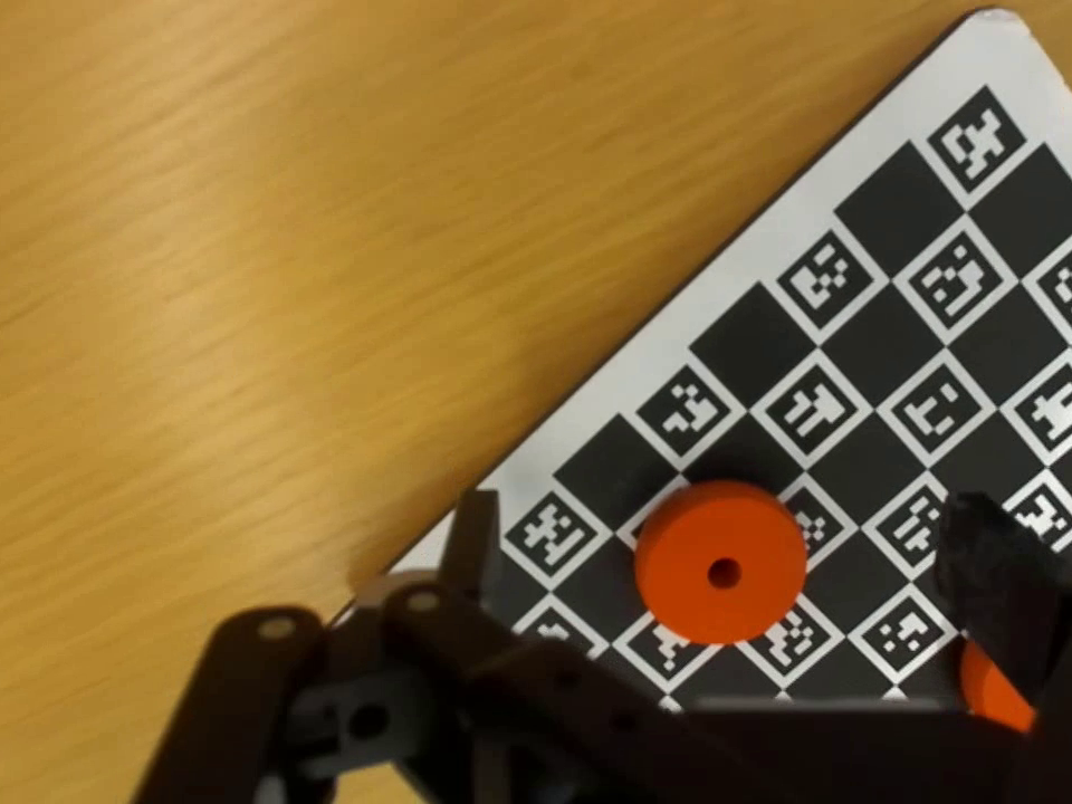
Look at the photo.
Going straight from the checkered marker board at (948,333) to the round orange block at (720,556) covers 6.8cm.
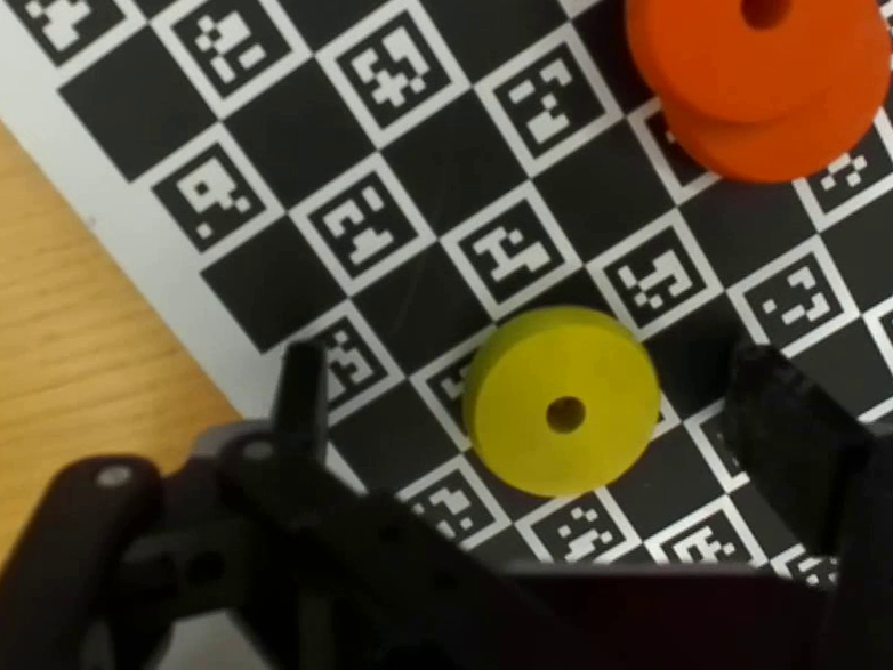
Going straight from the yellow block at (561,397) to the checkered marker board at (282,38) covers 8.4cm.
